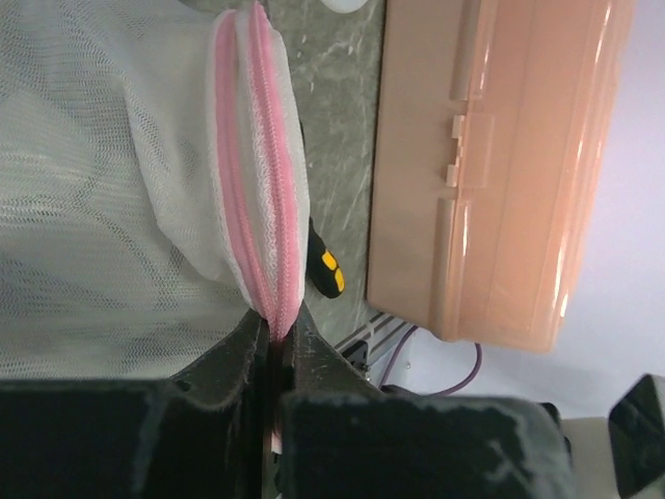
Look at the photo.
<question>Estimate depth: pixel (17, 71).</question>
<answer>about 16.4 cm</answer>
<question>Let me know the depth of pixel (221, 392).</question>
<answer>about 7.2 cm</answer>
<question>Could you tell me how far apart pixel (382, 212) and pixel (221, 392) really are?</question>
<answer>about 45.4 cm</answer>
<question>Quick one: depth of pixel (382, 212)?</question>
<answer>about 51.5 cm</answer>
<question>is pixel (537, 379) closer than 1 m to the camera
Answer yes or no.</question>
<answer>yes</answer>
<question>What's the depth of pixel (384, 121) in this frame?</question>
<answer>about 49.1 cm</answer>
